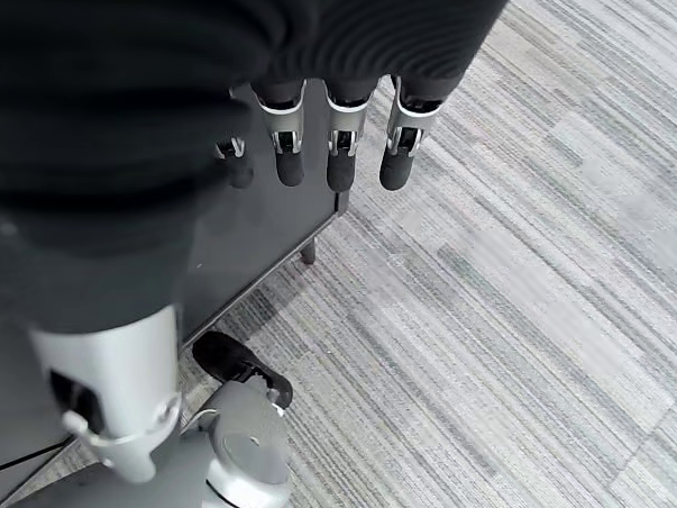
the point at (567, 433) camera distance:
56.1 centimetres
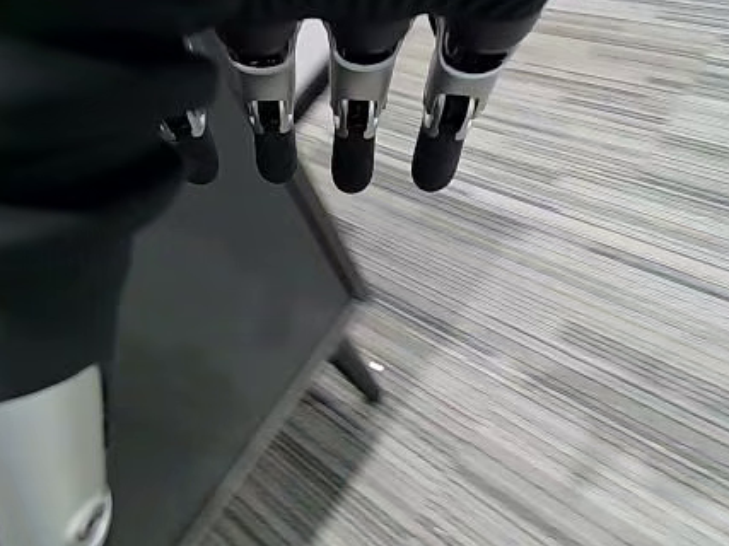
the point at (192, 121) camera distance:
12.5 centimetres
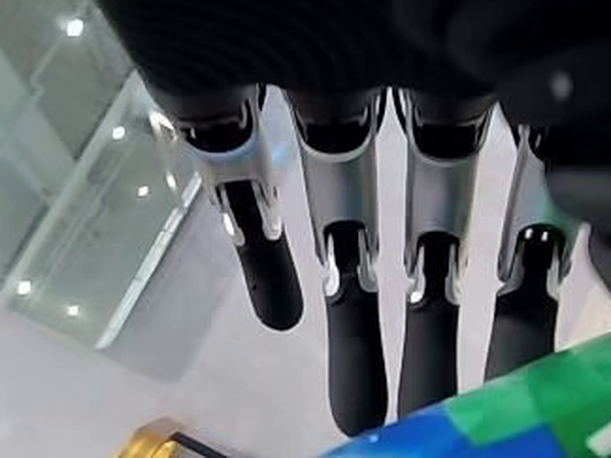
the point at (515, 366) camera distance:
13.8 centimetres
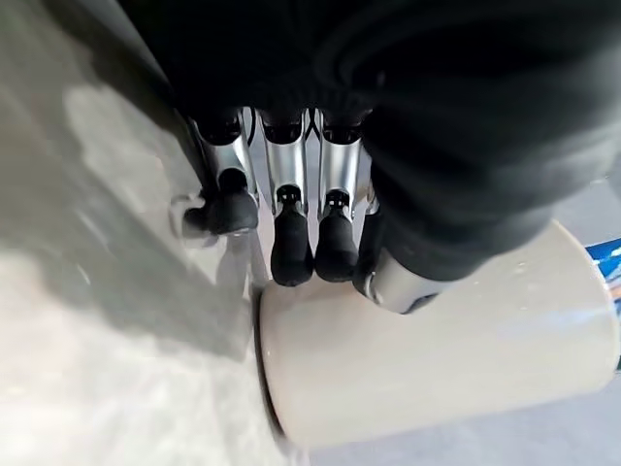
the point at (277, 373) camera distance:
13.6 centimetres
